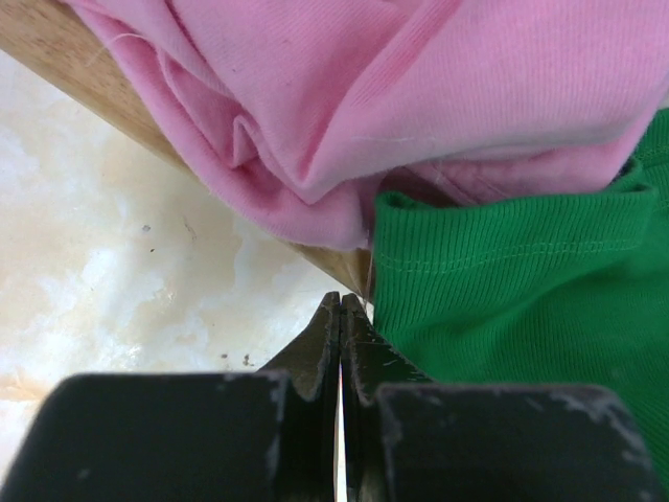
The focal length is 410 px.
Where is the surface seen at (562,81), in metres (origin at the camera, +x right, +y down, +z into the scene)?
(0.036, -0.028, 0.065)

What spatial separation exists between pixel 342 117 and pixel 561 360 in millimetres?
106

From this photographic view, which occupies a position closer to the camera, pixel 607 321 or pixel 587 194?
pixel 587 194

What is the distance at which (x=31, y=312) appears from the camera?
142 mm

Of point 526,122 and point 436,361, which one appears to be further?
point 436,361

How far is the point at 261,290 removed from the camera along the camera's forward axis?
0.537 ft

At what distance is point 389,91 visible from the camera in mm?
70

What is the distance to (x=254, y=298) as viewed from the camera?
0.537 ft

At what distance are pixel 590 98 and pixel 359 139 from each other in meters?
0.04

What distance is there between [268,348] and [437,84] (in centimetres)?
13.1

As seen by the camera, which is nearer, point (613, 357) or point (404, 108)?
point (404, 108)

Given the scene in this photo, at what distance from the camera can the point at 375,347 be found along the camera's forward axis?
95 millimetres

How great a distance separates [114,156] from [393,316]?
10.9cm

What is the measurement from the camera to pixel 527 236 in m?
0.10

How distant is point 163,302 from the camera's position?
154mm

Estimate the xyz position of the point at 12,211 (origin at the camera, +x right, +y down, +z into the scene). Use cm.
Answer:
(-10.9, -1.3, 13.5)

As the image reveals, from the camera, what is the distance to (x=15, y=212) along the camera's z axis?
5.32 inches

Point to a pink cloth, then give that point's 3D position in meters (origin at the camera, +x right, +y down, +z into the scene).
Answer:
(418, 94), at (0.013, -0.027, 0.069)
